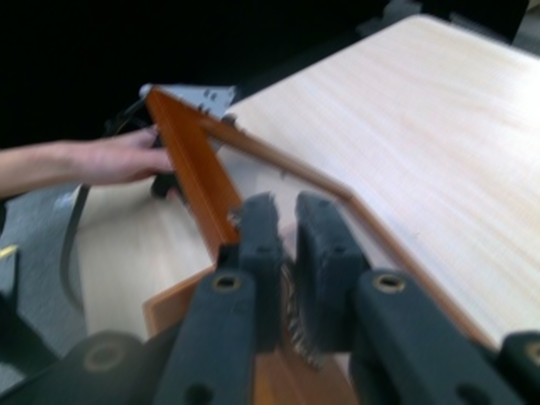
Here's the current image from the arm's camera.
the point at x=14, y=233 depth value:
151 cm
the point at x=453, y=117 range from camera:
43 cm
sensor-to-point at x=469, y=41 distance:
51 cm
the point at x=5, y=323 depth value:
45 cm
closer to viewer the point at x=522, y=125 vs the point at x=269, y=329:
the point at x=269, y=329
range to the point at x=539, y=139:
38 cm
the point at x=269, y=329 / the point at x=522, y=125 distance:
42 cm
